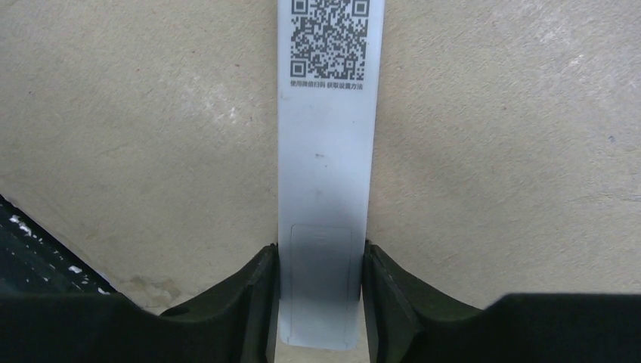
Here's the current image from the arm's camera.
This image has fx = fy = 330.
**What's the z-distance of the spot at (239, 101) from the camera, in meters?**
around 0.140 m

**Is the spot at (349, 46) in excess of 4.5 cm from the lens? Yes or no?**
yes

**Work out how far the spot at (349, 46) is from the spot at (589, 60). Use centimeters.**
around 8.9 cm

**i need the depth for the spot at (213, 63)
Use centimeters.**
around 13.6 cm

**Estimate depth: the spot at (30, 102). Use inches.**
around 6.1 in

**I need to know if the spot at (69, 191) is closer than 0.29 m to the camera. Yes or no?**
yes

